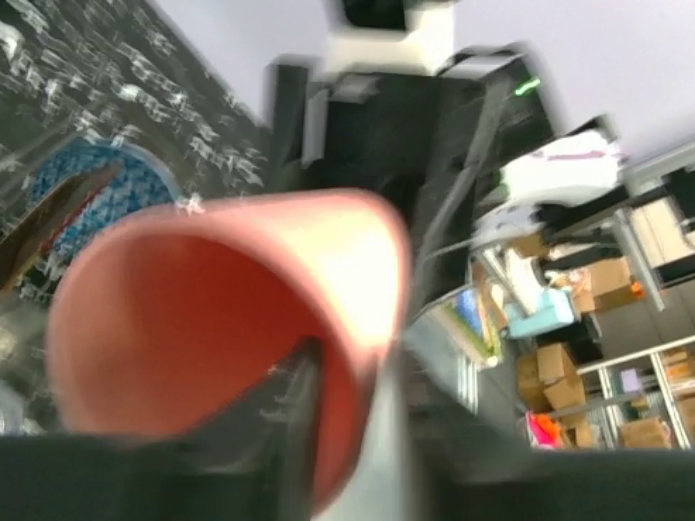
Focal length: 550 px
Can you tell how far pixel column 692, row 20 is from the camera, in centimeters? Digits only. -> 74.0
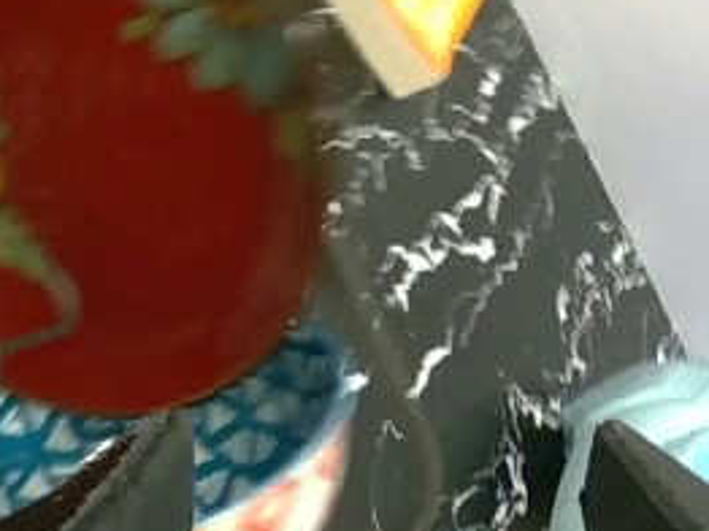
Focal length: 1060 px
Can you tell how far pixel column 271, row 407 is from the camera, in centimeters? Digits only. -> 27.0
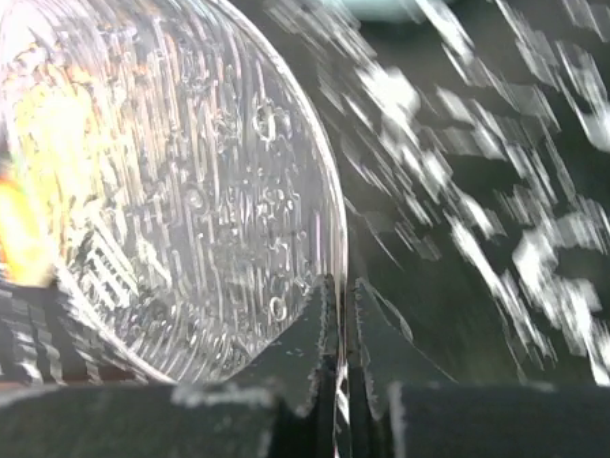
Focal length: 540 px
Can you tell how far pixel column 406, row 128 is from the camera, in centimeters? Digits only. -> 33.6
